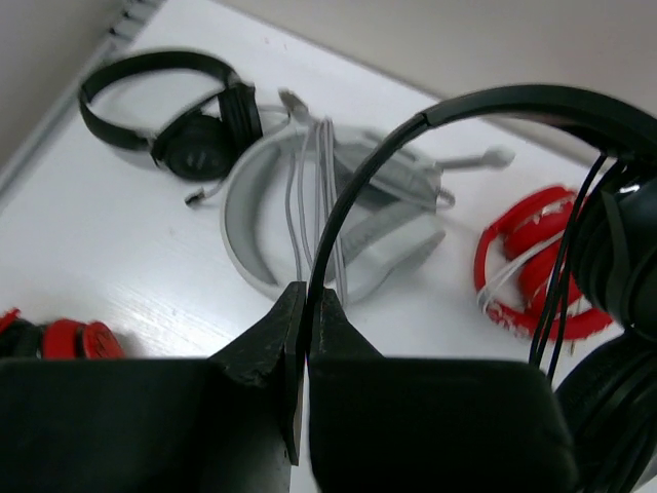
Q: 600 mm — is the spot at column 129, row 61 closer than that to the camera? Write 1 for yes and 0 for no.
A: 1
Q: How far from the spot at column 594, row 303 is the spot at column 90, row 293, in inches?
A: Roughly 15.7 in.
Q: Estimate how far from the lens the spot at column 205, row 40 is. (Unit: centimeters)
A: Somewhere near 47.3 cm.
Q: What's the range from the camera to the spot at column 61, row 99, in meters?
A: Roughly 0.455 m.
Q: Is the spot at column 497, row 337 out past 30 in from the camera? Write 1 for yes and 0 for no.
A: 0
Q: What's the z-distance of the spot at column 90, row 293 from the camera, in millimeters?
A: About 379 mm from the camera.
